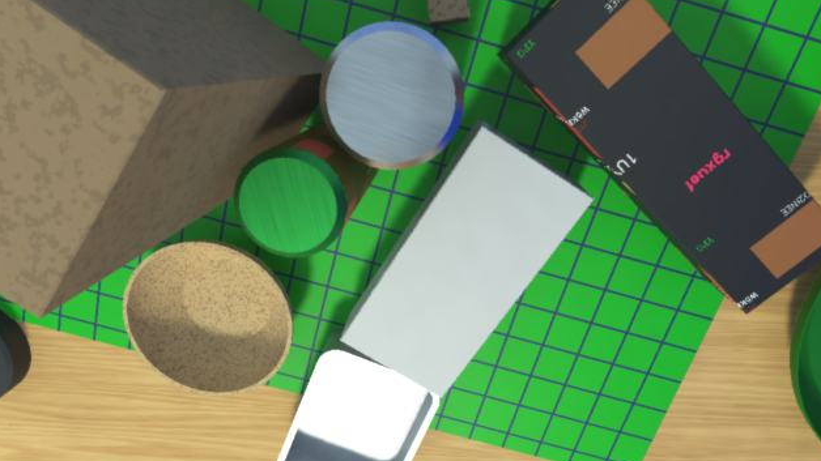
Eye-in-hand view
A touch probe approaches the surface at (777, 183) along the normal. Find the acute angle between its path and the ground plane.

90°

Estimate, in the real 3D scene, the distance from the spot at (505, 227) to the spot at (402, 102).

0.130 metres

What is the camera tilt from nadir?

19°

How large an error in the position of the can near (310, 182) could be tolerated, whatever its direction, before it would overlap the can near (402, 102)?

0.007 metres

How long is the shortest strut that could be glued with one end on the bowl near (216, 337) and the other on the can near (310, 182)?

0.061 metres

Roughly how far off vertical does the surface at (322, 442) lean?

90°

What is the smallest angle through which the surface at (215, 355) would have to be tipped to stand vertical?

44°

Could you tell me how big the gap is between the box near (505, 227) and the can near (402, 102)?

0.017 metres

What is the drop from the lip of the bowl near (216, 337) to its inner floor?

0.035 metres

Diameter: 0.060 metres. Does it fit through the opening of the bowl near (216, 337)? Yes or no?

Yes

